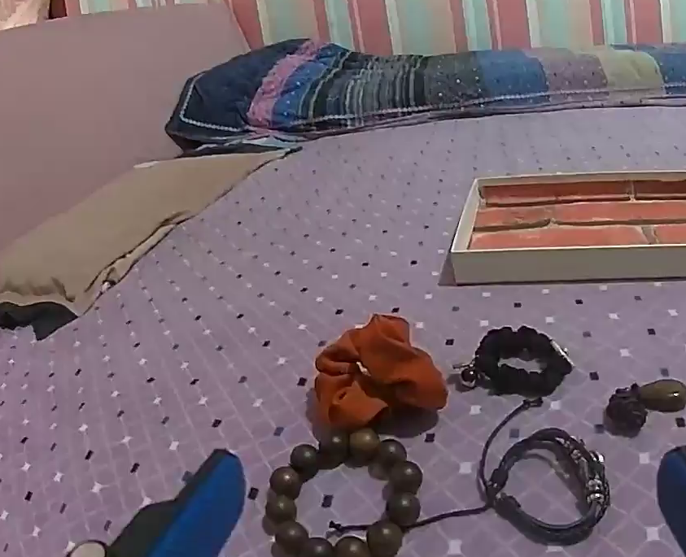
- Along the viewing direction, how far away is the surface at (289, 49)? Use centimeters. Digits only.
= 174.0
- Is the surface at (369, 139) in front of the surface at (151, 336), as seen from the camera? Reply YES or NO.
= NO.
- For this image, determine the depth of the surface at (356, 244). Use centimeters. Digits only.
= 61.7
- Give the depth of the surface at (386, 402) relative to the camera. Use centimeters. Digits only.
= 31.3
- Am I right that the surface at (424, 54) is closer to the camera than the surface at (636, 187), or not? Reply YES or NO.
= NO.
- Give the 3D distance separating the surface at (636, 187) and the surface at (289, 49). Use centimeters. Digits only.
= 150.2
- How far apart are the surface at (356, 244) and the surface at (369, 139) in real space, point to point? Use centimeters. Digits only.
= 63.2
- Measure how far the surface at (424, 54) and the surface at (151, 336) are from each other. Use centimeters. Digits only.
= 168.4
